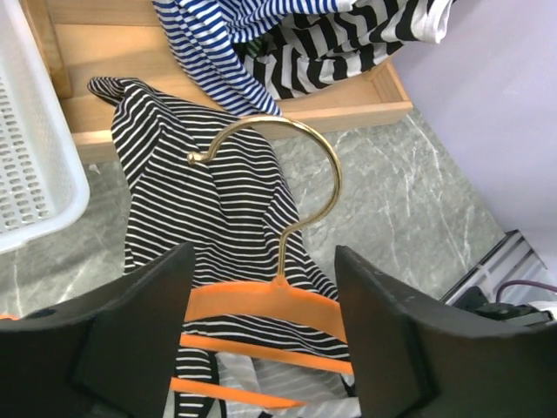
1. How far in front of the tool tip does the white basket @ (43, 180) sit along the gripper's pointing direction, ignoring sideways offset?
19.6 cm
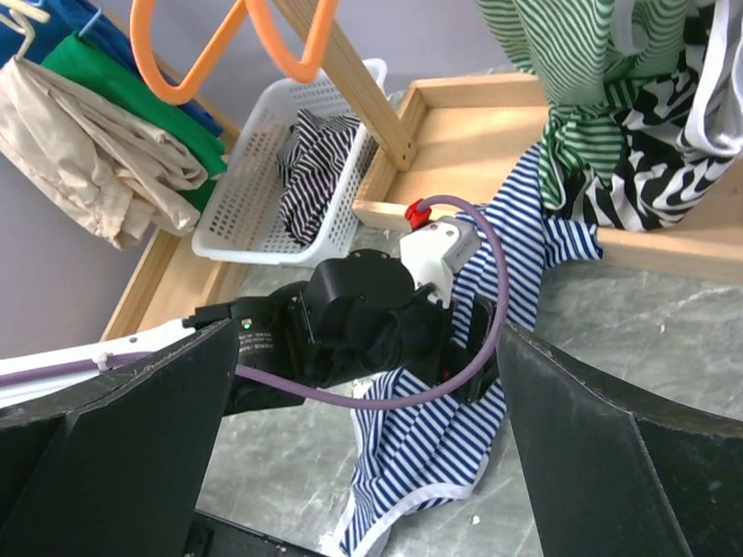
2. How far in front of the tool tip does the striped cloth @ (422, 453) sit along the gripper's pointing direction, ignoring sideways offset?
7.5 cm
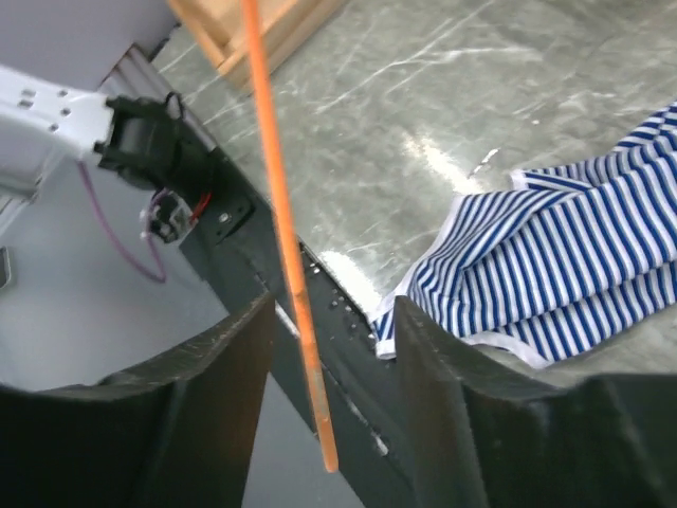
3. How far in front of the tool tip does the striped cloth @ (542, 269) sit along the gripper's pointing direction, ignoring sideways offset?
12.3 cm
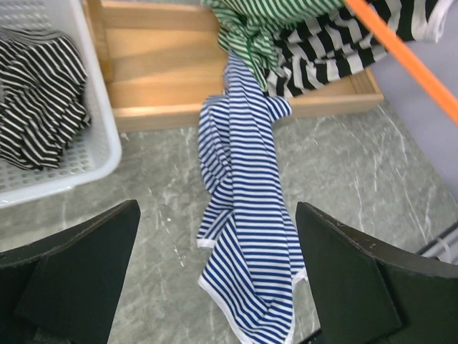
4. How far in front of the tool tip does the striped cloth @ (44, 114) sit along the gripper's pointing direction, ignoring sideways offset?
22.0 cm
